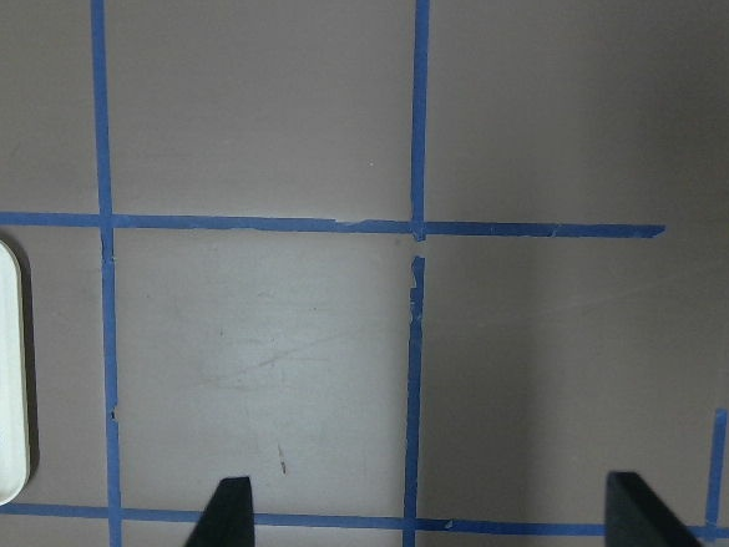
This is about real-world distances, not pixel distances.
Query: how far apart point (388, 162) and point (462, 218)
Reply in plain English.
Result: ~71 mm
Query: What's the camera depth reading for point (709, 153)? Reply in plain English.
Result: It's roughly 420 mm from the lens.
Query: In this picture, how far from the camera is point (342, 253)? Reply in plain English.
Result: 445 mm or so.
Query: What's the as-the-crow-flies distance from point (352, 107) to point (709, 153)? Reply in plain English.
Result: Roughly 268 mm in a straight line.
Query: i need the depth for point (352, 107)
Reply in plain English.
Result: Around 431 mm.
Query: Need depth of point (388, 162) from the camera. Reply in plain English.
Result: Roughly 435 mm.
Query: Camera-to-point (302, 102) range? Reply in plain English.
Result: 433 mm.
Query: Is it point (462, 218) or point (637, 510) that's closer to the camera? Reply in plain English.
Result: Point (637, 510) is in front.
